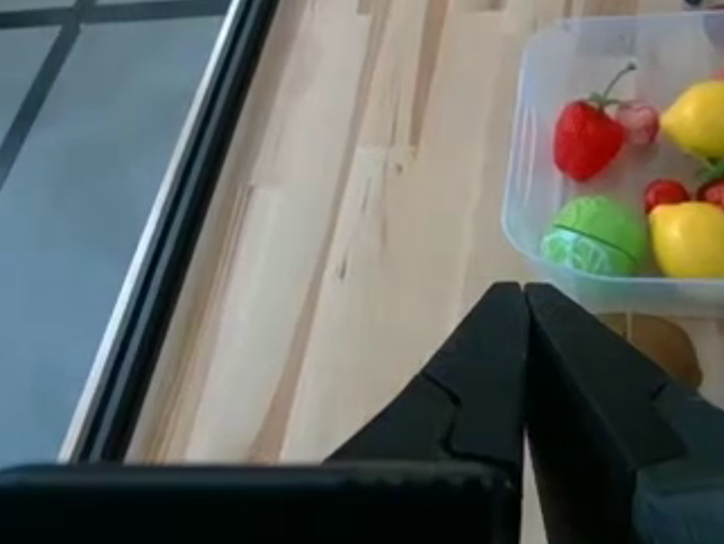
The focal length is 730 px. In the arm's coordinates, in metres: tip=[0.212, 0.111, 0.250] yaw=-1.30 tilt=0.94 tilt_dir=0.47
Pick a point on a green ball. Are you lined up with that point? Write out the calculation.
Green ball: at (598, 233)
Where the gripper would land if it went straight down: (645, 541)
Error right in the image ≈ -0.004 m
Error up in the image ≈ 0.142 m
Image right, in the arm's axes = (cos(yaw), sin(yaw)) = (cos(-1.30), sin(-1.30)) = (0.267, -0.964)
Image up, in the arm's axes = (-sin(yaw), cos(yaw)) = (0.964, 0.267)
Move = error right × image right + error up × image up = -0.004 × (0.267, -0.964) + 0.142 × (0.964, 0.267) = (0.136, 0.042) m
Target = tip + move = (0.212, 0.111) + (0.136, 0.042) = (0.348, 0.153) m
Distance to move = √(0.136² + 0.042²) = 0.142 m
Lined up (within 0.02 m)? 0.142 ≥ 0.02, so no
